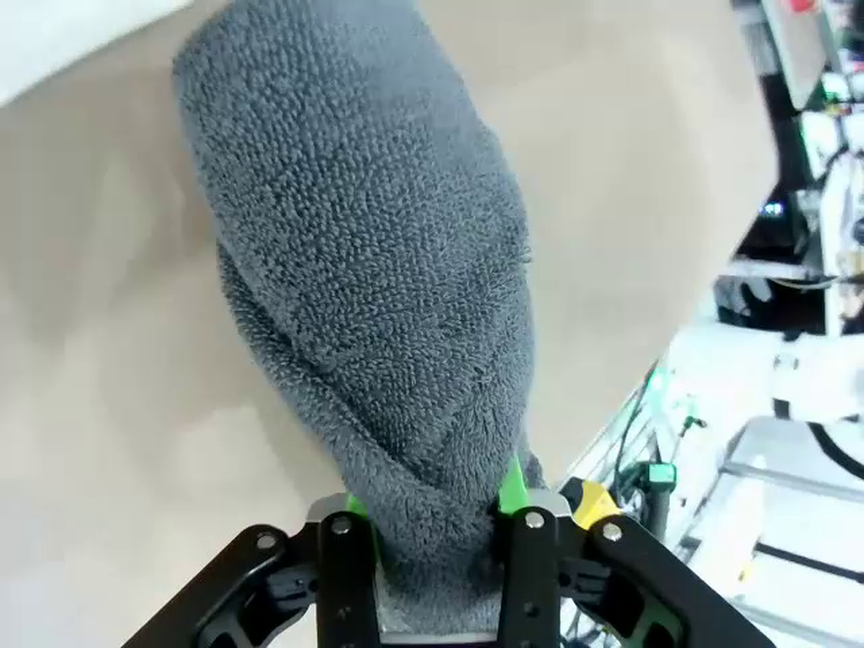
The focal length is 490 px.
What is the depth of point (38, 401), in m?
0.137
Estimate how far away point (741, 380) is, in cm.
53.9
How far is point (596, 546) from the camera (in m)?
0.096
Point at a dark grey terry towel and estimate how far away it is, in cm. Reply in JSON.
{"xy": [361, 189], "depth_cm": 8.9}
